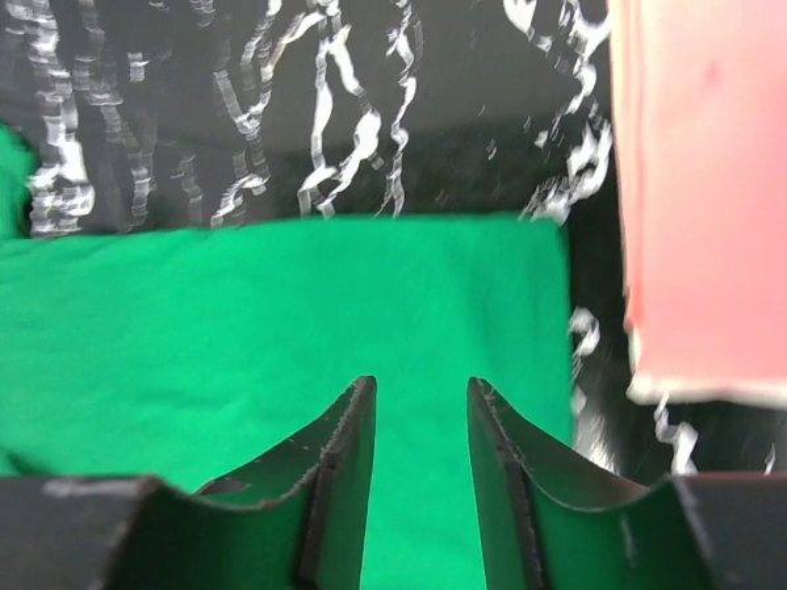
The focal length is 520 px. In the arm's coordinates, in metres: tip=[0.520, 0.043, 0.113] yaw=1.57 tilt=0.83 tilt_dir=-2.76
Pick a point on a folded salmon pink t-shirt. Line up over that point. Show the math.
Folded salmon pink t-shirt: at (736, 172)
Going straight down, the gripper lands at: (500, 340)
Gap right in the picture ≈ 0.084 m
Gap up in the picture ≈ 0.061 m
Picture right, in the arm's axes = (cos(yaw), sin(yaw)) = (cos(1.57), sin(1.57)) = (0.001, 1.000)
Picture up, in the arm's axes = (-sin(yaw), cos(yaw)) = (-1.000, 0.001)
Move = gap right × picture right + gap up × picture up = 0.084 × (0.001, 1.000) + 0.061 × (-1.000, 0.001) = (-0.061, 0.084) m
Target = tip + move = (0.520, 0.043) + (-0.061, 0.084) = (0.459, 0.127) m
Length of the move = √((-0.061)² + 0.084²) = 0.104 m
Already lined up (within 0.02 m)? 0.104 ≥ 0.02, so no
